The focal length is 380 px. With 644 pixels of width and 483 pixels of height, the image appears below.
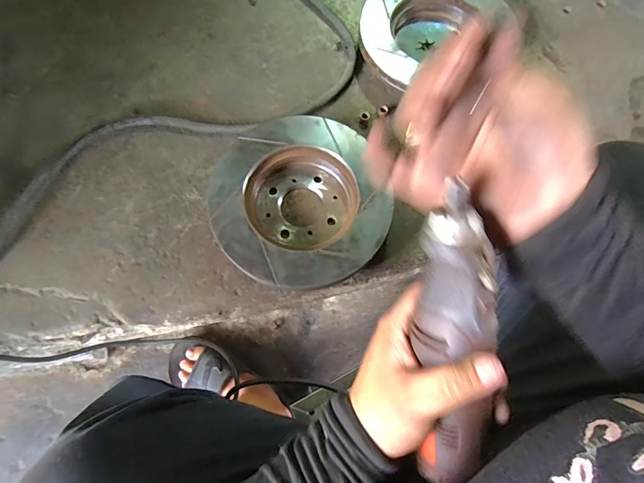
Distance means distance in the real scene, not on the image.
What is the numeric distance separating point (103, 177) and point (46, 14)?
0.337m

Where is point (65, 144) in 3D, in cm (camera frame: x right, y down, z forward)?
(-40.2, -15.2, 59.2)

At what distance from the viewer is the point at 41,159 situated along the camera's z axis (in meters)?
0.582

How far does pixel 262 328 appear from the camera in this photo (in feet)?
2.404

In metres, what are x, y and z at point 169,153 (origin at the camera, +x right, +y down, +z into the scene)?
(-0.238, -0.137, 0.589)

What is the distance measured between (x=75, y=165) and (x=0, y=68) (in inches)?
9.05

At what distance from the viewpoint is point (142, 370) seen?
2.327 feet

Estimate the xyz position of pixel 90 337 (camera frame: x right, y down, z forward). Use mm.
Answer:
(-374, 155, 612)

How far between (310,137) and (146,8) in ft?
1.308

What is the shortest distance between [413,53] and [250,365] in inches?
25.27

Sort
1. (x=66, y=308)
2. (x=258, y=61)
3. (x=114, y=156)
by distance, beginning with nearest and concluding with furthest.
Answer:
(x=66, y=308), (x=114, y=156), (x=258, y=61)

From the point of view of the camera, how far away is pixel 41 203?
0.557 meters

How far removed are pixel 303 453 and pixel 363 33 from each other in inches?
24.23

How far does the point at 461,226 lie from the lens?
192mm

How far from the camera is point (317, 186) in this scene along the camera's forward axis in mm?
571

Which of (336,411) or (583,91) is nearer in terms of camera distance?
(336,411)

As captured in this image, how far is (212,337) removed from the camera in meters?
0.721

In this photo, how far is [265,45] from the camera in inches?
25.85

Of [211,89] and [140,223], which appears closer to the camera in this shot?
[140,223]

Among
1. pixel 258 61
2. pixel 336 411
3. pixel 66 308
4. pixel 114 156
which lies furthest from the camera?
pixel 258 61

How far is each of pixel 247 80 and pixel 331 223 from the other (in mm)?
292

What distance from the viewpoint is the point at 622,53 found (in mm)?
668

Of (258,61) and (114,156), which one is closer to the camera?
(114,156)
